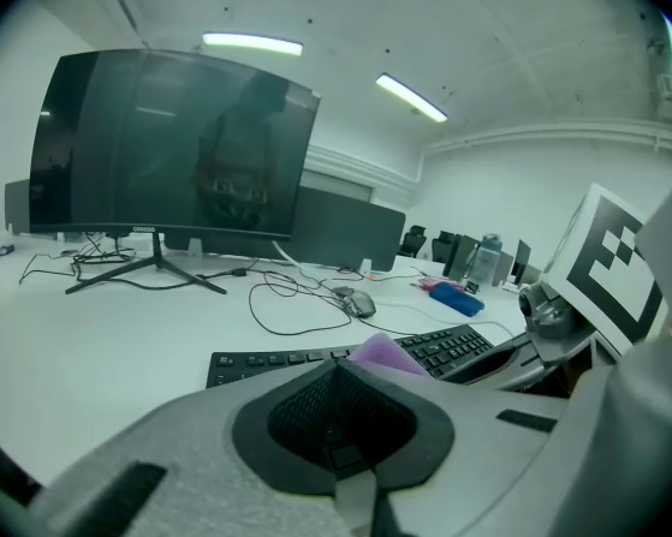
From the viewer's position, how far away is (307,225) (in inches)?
21.62

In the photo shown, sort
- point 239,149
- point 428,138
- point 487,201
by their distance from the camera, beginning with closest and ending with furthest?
point 239,149, point 487,201, point 428,138

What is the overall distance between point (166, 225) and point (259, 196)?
195 millimetres

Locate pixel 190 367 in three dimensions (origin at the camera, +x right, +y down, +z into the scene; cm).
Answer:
(-15.7, 10.7, 15.0)

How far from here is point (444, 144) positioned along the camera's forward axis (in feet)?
9.044

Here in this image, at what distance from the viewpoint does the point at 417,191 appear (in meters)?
3.544

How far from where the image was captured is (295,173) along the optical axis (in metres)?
0.372

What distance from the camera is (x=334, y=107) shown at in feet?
8.552

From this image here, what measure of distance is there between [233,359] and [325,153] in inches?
134.97

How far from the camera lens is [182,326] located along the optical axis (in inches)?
7.91

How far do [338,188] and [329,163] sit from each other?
0.555m

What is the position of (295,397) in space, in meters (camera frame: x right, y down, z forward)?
(-0.016, 0.052, 0.063)

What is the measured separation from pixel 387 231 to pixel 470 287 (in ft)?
1.160

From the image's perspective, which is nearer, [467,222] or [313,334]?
[313,334]

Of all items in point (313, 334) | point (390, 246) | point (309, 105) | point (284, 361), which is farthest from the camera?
point (390, 246)

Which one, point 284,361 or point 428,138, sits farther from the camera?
point 428,138

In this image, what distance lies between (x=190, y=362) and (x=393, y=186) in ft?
13.635

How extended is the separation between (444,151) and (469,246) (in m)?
3.359

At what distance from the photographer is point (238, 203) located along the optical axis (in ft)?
1.096

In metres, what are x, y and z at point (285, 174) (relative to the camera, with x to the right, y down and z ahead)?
(-0.109, -0.204, 0.362)

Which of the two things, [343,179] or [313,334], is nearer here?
[313,334]

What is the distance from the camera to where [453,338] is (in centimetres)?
27.3

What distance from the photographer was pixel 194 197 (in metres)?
0.281
